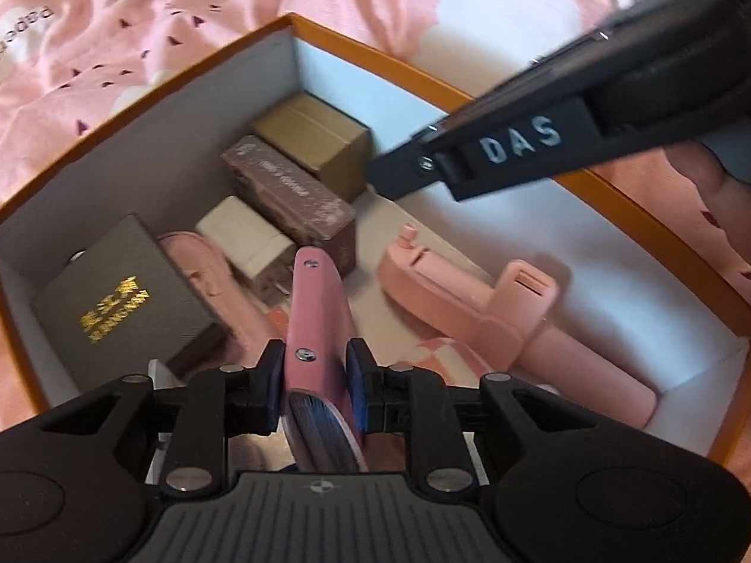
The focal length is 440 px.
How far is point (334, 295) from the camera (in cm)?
15.1
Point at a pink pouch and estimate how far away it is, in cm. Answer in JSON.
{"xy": [199, 264], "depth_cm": 24.0}
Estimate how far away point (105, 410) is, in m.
0.08
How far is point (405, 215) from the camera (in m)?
0.28
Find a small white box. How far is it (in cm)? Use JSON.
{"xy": [247, 235], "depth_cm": 25.4}
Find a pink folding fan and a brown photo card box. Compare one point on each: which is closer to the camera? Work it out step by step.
Pink folding fan: pixel (314, 305), depth ≈ 14.0 cm
Brown photo card box: pixel (294, 199), depth ≈ 23.3 cm
Comparison: 14.0 < 23.3
Closer: pink folding fan
